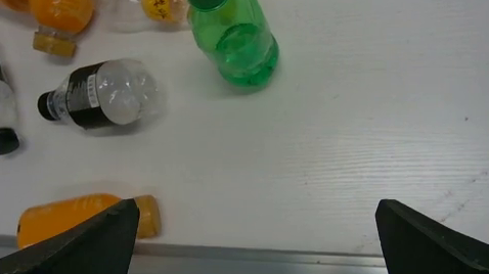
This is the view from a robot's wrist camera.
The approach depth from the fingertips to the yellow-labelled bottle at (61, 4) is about 0.301 m.
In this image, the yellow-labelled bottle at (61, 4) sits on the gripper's left.
